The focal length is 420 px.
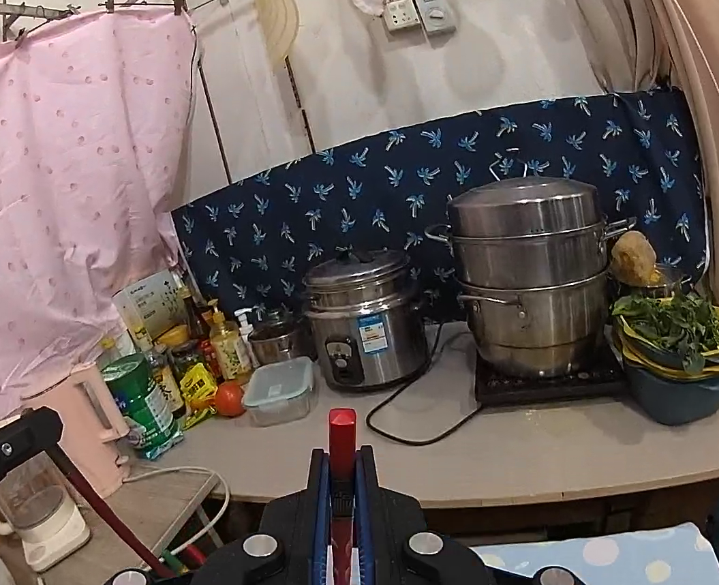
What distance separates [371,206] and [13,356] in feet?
2.963

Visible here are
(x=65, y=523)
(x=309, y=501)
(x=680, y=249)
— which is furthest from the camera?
(x=680, y=249)

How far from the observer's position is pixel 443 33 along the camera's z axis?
0.969 meters

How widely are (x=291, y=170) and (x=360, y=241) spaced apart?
0.854 ft

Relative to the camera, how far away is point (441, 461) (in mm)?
609

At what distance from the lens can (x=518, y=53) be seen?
3.076 ft

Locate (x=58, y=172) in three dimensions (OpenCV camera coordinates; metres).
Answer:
(-0.746, -0.339, 0.841)

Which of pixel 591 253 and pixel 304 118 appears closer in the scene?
pixel 591 253

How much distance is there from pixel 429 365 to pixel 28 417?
33.74 inches

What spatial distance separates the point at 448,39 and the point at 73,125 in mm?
989

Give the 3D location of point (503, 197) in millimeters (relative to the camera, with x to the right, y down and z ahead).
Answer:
(223, -153, 623)

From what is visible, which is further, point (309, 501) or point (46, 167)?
point (46, 167)

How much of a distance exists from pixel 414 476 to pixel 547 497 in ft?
0.674

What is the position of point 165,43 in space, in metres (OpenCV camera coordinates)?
(-0.560, -0.777, 1.019)

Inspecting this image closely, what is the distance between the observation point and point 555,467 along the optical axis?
52.9cm

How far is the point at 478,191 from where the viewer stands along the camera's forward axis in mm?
689

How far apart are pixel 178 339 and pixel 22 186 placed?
0.602 m

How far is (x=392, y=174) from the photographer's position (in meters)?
1.004

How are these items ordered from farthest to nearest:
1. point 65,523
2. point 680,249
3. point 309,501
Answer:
1. point 680,249
2. point 65,523
3. point 309,501

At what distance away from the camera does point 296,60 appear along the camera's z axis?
108.2cm

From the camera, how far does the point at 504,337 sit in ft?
2.259

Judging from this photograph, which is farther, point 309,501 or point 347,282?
point 347,282

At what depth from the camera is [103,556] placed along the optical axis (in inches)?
18.52
